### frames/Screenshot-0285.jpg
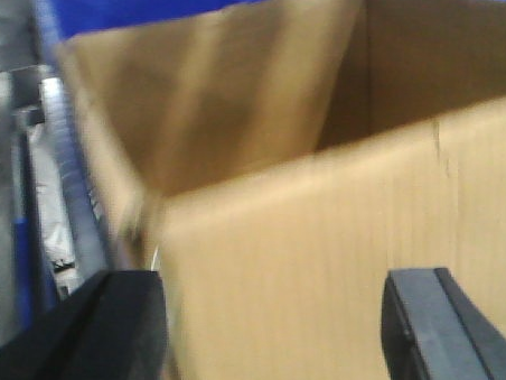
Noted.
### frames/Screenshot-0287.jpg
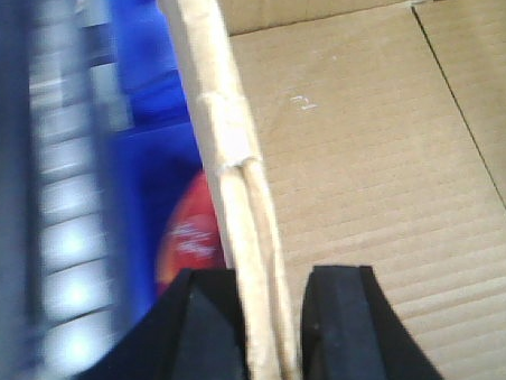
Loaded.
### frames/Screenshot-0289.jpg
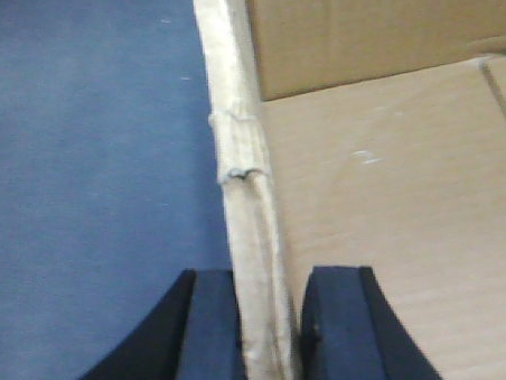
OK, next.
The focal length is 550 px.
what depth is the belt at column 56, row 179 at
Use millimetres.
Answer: approx. 595 mm
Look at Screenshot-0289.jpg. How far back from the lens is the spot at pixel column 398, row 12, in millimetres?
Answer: approx. 289 mm
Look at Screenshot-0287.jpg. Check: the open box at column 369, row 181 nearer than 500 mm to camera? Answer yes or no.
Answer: yes
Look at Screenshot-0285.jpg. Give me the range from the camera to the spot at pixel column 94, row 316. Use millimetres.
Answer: approx. 95 mm
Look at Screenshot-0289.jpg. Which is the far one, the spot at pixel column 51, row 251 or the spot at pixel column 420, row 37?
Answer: the spot at pixel column 51, row 251
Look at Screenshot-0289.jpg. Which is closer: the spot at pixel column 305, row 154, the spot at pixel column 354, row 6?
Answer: the spot at pixel column 354, row 6
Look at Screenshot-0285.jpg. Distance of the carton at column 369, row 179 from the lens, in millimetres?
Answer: approx. 235 mm
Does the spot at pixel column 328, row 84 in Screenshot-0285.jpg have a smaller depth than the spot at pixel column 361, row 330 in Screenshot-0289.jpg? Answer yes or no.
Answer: no
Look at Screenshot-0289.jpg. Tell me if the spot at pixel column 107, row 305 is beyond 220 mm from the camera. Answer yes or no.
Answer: yes
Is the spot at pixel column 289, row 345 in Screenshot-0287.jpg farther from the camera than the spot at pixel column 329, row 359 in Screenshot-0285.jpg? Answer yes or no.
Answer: no
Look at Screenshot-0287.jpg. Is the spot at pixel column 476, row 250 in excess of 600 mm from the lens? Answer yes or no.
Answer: no
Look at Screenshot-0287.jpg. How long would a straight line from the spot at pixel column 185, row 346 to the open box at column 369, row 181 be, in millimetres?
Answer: approx. 240 mm
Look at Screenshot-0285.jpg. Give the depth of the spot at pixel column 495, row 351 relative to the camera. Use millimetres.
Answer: approx. 84 mm
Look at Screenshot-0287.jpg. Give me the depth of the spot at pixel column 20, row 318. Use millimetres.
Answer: approx. 341 mm
